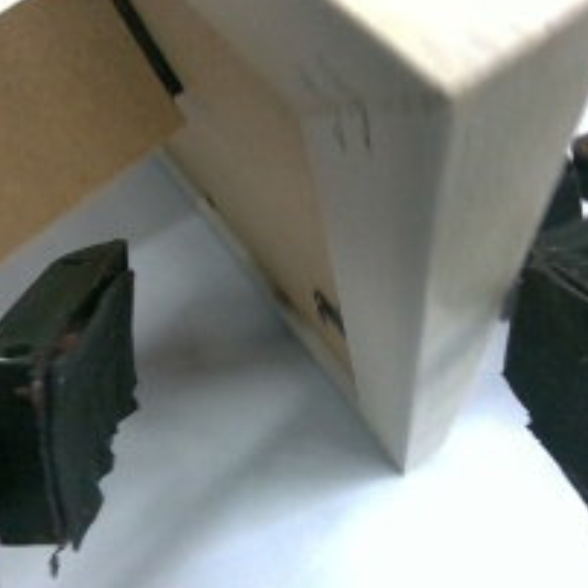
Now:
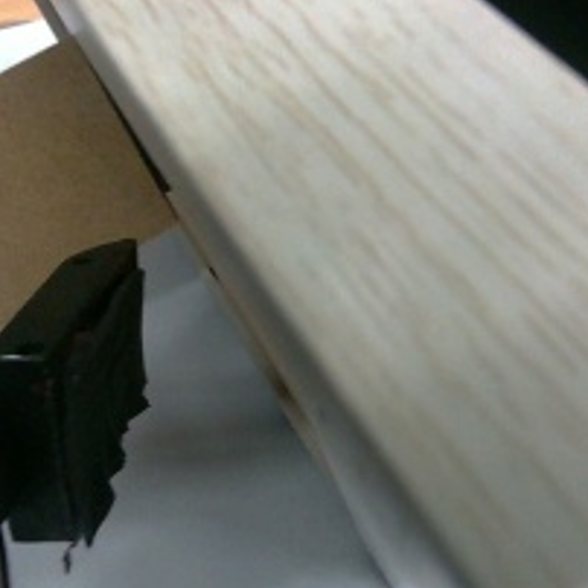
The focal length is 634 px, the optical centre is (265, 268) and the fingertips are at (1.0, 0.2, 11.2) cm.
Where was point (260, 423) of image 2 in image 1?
[264, 336]
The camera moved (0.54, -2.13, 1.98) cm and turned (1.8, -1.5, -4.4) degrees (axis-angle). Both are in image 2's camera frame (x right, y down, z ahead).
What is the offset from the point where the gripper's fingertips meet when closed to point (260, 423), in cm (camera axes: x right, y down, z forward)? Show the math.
In image 1: (264, 336)
Lens distortion: small
Corrected for the turn = (264, 336) rotated by (-1.8, 1.5, 4.4) degrees = (275, 357)
Disparity in y = 357 - 423 = -66 px
Pixels from centre = 357 - 268 = 89 px
Depth = (focal length · move down - pixels from centre · move ahead) / disparity = (634 · (-2.13) - 89 · 1.98) / (-66) = (-1350.42 - 176.22) / (-66) = -1526.64 / (-66) = 23.1 cm
Right of the camera = (x - centre x) · depth / focal length = (260 - 265) · 23.1 / 634 = -0.2 cm
Down from the camera = (y - centre y) · depth / focal length = (423 - 268) · 23.1 / 634 = 5.6 cm
Offset = (right, down, depth) - fingertips = (-0.2, 5.6, 23.1) - (1.0, 0.2, 11.2) = (-1.2, 5.4, 11.9) cm
Would closing now pinch that exact spot? no
